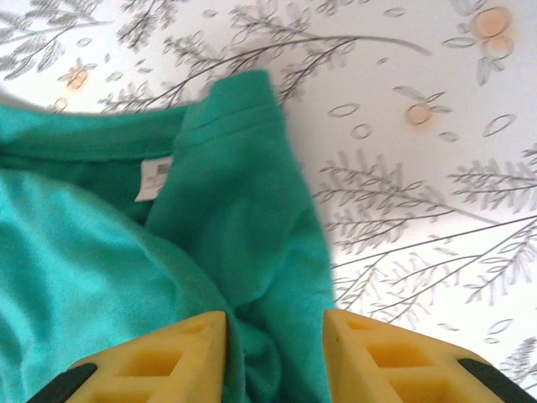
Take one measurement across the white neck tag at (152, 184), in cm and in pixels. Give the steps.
Physical size ~ 1.9 cm
Opposite edges: (150, 200), (156, 158)
Apparent size = sqrt((156 - 150)**2 + (200 - 158)**2) = 42 px
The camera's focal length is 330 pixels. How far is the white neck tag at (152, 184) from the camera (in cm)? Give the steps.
Distance from the camera = focal length * physical size / apparent size = 330 * 1.9 / 42 = 14.9 cm
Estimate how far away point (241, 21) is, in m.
0.139
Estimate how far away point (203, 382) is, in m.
0.066
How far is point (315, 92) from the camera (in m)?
0.134
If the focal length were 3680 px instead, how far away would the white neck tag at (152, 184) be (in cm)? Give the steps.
Distance from the camera = focal length * physical size / apparent size = 3680 * 1.9 / 42 = 166.5 cm
